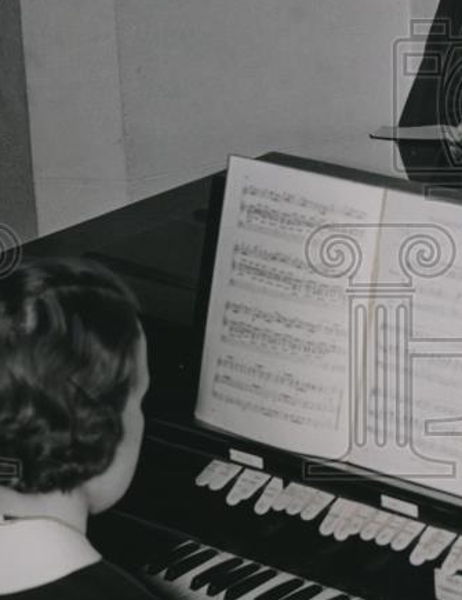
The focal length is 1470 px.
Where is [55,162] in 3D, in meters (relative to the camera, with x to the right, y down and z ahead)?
(-0.32, -0.26, 2.77)

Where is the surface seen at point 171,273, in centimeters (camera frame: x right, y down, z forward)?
(-11, -5, 268)

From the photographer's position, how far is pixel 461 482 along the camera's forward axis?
2.38 metres

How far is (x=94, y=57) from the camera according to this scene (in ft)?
8.96

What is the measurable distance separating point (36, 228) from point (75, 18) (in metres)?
0.39

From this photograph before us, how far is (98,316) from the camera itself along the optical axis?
2.49 metres

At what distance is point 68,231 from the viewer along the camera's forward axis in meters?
2.72

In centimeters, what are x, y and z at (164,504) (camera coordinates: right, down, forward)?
(-12, 36, 263)

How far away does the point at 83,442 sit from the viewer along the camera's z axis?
8.06ft

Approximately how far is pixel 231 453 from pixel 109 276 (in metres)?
0.37

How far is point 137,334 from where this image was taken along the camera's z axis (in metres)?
2.54

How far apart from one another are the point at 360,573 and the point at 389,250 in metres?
0.55

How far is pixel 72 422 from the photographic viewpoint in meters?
2.45

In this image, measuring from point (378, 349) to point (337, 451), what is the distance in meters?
0.19

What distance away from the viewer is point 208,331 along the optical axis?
2.59 metres

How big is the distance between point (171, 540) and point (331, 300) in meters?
0.54

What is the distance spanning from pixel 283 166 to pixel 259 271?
0.19 m

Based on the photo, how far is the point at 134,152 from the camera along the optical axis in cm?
277
